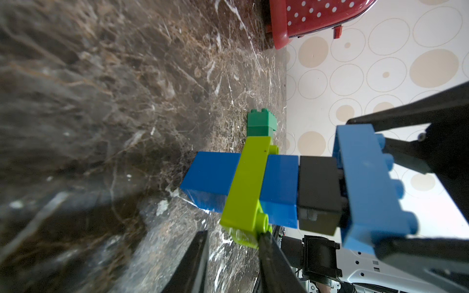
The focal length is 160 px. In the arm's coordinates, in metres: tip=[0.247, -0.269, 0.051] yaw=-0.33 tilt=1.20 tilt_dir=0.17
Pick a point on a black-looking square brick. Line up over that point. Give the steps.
Black-looking square brick: at (320, 192)
Where the gripper would land: (232, 239)
Gap right in the picture ≈ 0.008 m
Gap up in the picture ≈ 0.028 m
Picture right, in the arm's axes = (cos(yaw), sin(yaw)) = (cos(-0.33), sin(-0.33)) = (0.946, -0.324)
Picture up, in the arm's axes = (-sin(yaw), cos(yaw)) = (0.324, 0.946)
Move = gap right · picture right + gap up · picture up = 0.008 · (0.946, -0.324) + 0.028 · (0.324, 0.946) = (0.017, 0.024) m
New position = tip + move = (0.247, -0.269) + (0.017, 0.024) = (0.264, -0.245) m
Length of the move = √(0.017² + 0.024²) = 0.029 m
Lined up already (within 0.02 m)? 0.029 ≥ 0.02, so no
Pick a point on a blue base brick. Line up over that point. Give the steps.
Blue base brick: at (210, 177)
Where the gripper would land: (232, 239)
Gap right in the picture ≈ 0.010 m, after correcting for the viewing angle (in raw pixels, the point is left of the landing spot)
Gap up in the picture ≈ 0.031 m
Picture right, in the arm's axes = (cos(yaw), sin(yaw)) = (cos(-0.33), sin(-0.33)) = (0.946, -0.324)
Picture up, in the arm's axes = (-sin(yaw), cos(yaw)) = (0.324, 0.946)
Move = gap right · picture right + gap up · picture up = 0.010 · (0.946, -0.324) + 0.031 · (0.324, 0.946) = (0.020, 0.026) m
New position = tip + move = (0.247, -0.269) + (0.020, 0.026) = (0.267, -0.243) m
Length of the move = √(0.020² + 0.026²) = 0.033 m
Lined up already (within 0.02 m)? 0.033 ≥ 0.02, so no
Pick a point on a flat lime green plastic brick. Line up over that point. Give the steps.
Flat lime green plastic brick: at (248, 184)
Where the gripper would land: (232, 239)
Gap right in the picture ≈ 0.007 m
Gap up in the picture ≈ 0.029 m
Picture right, in the arm's axes = (cos(yaw), sin(yaw)) = (cos(-0.33), sin(-0.33)) = (0.946, -0.324)
Picture up, in the arm's axes = (-sin(yaw), cos(yaw)) = (0.324, 0.946)
Move = gap right · picture right + gap up · picture up = 0.007 · (0.946, -0.324) + 0.029 · (0.324, 0.946) = (0.016, 0.025) m
New position = tip + move = (0.247, -0.269) + (0.016, 0.025) = (0.263, -0.244) m
Length of the move = √(0.016² + 0.025²) = 0.030 m
Lined up already (within 0.02 m)? 0.030 ≥ 0.02, so no
